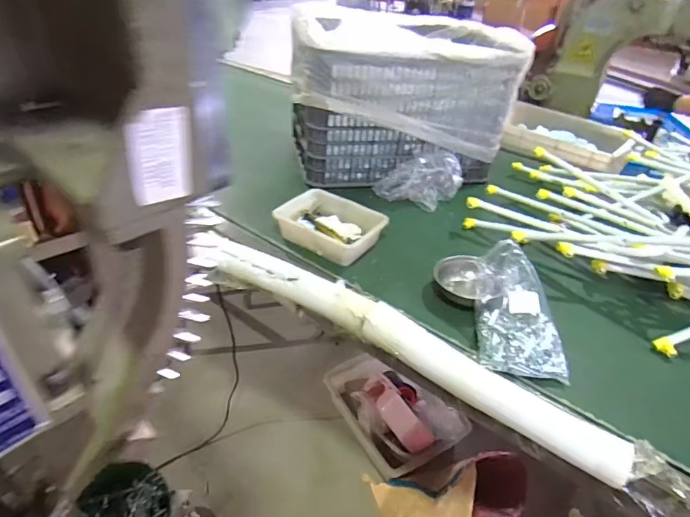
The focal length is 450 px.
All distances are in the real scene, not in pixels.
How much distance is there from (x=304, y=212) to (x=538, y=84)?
1391 mm

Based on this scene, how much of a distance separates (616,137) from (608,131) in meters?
0.039

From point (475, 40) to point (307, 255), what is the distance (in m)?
0.936

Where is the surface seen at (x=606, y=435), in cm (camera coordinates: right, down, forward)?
(41.6, 28.2, 71.3)

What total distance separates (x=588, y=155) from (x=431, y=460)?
120.1cm

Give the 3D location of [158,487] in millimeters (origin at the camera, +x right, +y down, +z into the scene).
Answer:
(-268, 328, 642)

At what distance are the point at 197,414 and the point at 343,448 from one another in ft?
1.754

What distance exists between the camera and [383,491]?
1.476m

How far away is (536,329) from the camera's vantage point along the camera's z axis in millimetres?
836

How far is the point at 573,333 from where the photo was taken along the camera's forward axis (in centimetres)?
95.2

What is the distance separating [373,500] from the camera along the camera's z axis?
1.462 meters

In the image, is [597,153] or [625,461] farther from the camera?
[597,153]

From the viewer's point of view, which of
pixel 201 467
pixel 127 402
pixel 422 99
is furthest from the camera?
pixel 201 467

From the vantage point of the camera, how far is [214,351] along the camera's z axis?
5.352ft

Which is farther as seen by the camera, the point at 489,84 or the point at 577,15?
the point at 577,15

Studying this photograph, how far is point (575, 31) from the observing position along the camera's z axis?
1835 mm

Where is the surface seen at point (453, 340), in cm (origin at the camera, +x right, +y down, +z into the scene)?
(20.8, 15.8, 86.5)

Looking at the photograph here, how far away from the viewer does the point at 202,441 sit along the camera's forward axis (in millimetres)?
1574

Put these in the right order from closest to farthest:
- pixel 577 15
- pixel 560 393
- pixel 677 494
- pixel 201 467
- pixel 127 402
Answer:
pixel 127 402 < pixel 677 494 < pixel 560 393 < pixel 201 467 < pixel 577 15

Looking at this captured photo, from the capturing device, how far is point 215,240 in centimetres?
105.0

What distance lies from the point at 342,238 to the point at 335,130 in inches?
13.11

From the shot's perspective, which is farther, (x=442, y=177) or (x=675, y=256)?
(x=442, y=177)

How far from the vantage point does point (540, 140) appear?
65.24 inches
